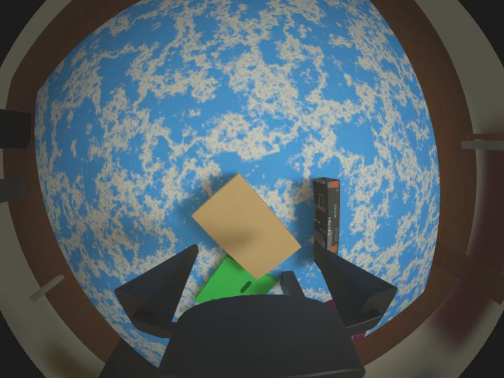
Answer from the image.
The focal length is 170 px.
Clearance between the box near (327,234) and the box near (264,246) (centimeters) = 3.7
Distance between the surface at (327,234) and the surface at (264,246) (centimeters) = 8.4
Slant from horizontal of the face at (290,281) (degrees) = 90
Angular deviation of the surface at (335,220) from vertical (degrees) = 90
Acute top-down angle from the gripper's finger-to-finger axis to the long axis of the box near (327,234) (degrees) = 83
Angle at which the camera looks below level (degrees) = 81
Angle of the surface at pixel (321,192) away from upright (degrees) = 0
